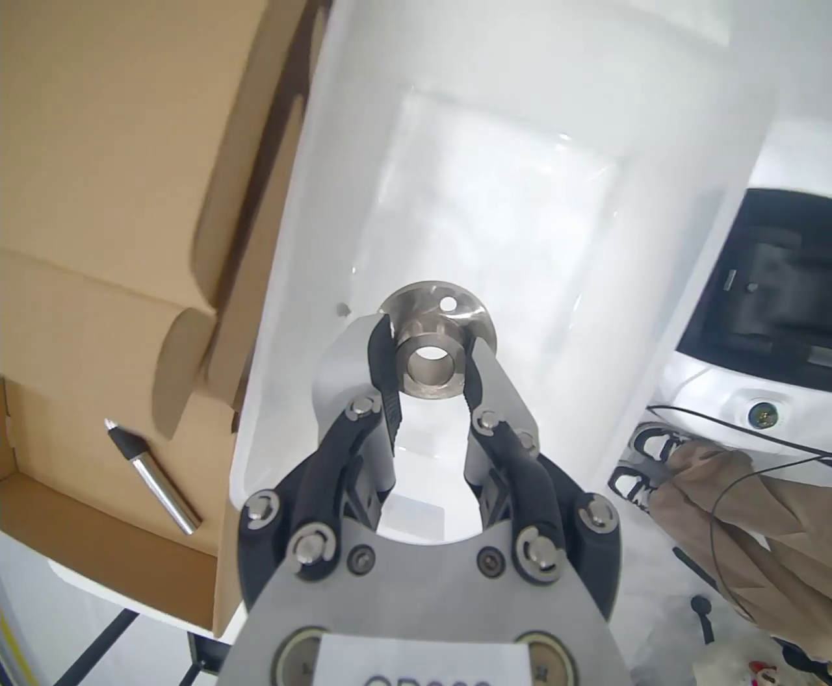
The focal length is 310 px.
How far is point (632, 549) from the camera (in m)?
1.04
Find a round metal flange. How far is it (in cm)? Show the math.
Location: (431, 315)
Endpoints: (427, 281), (456, 395)
Size in the image = sqrt((456 - 427)^2 + (395 - 281)^2) = 118 px
Actual size ≈ 5.2 cm
Depth = focal length * actual size / size in the image = 310 * 5.2 / 118 = 13.7 cm
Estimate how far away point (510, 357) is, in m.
0.25
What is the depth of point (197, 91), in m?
0.13
